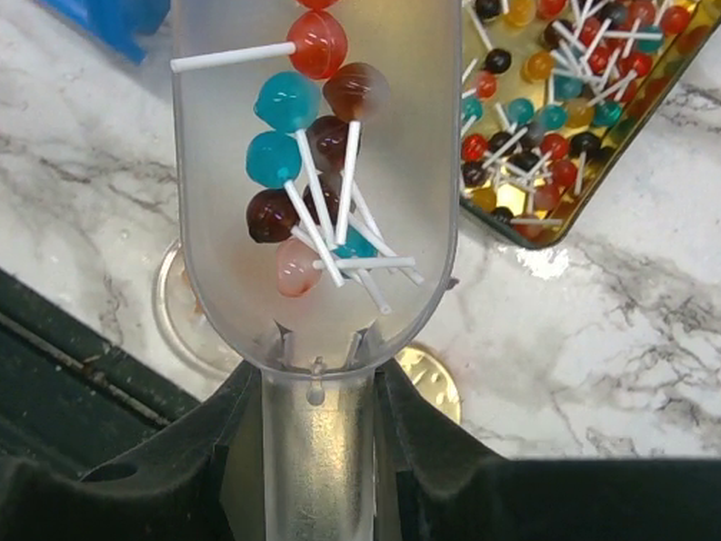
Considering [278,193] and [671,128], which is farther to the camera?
[671,128]

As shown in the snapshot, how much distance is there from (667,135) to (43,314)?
371mm

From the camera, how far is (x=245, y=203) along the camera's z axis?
0.131m

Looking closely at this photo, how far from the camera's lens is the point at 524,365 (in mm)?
326

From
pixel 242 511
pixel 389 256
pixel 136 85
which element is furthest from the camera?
pixel 136 85

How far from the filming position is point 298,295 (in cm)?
12.9

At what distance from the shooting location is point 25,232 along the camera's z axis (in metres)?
0.317

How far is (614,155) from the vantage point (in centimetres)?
27.6

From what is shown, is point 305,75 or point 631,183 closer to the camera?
point 305,75

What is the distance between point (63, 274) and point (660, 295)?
0.344m

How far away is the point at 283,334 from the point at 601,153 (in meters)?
0.238

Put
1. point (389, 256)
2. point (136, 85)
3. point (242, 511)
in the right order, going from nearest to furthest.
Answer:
1. point (242, 511)
2. point (389, 256)
3. point (136, 85)

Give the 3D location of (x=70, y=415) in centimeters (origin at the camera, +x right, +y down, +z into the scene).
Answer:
(-17.3, 8.7, 32.7)

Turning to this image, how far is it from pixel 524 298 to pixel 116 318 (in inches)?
9.28

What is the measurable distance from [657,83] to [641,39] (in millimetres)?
31

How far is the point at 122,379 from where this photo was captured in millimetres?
327

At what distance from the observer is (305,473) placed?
12.3cm

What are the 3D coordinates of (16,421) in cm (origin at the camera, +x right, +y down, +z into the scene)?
(-20.6, 9.0, 32.6)

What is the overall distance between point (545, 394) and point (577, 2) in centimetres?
21.2

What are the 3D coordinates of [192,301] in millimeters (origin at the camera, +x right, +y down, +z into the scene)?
(-97, 18, 321)

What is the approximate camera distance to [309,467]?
12.3cm

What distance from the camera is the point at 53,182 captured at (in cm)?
31.5

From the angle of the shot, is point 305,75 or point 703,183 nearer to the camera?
point 305,75
